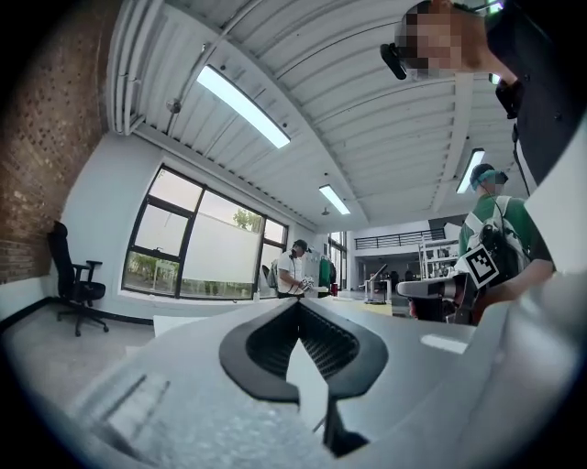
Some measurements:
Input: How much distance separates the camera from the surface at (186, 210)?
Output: I'd say 2.115 m.
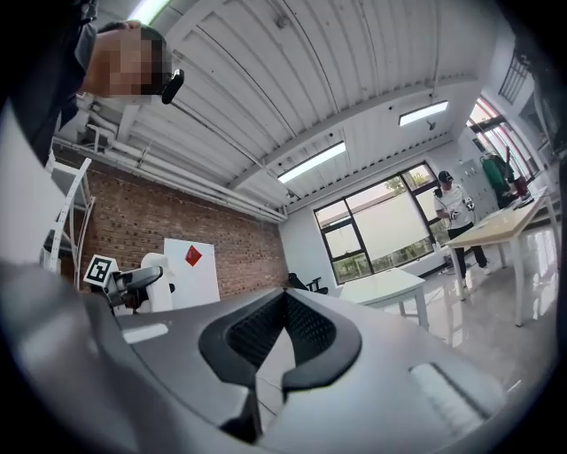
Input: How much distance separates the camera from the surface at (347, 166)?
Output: I'd say 2.761 m.
